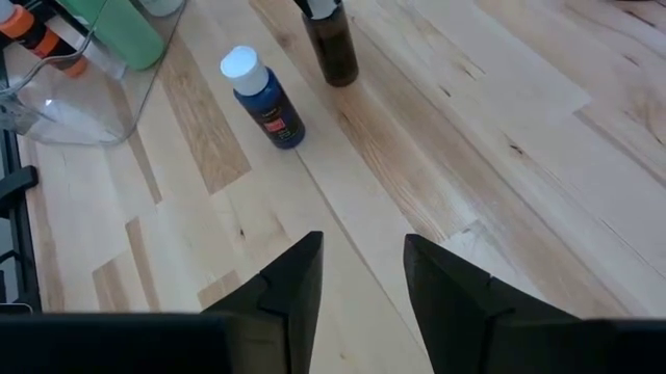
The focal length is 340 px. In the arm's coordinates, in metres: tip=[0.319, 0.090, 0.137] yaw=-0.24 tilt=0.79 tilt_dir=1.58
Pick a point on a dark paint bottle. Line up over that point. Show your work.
Dark paint bottle: pixel (335, 52)
Going straight down, the gripper lands at: (401, 294)
Error right in the picture ≈ -0.036 m
Error up in the picture ≈ 0.184 m
Picture right, in the arm's axes = (cos(yaw), sin(yaw)) = (cos(-0.24), sin(-0.24)) = (0.971, -0.238)
Picture up, in the arm's axes = (-sin(yaw), cos(yaw)) = (0.238, 0.971)
Move = error right × picture right + error up × picture up = -0.036 × (0.971, -0.238) + 0.184 × (0.238, 0.971) = (0.009, 0.187) m
Goal = tip + move = (0.319, 0.090) + (0.009, 0.187) = (0.328, 0.277) m
Length of the move = √(0.009² + 0.187²) = 0.187 m
Lined up already (within 0.02 m)? 0.187 ≥ 0.02, so no
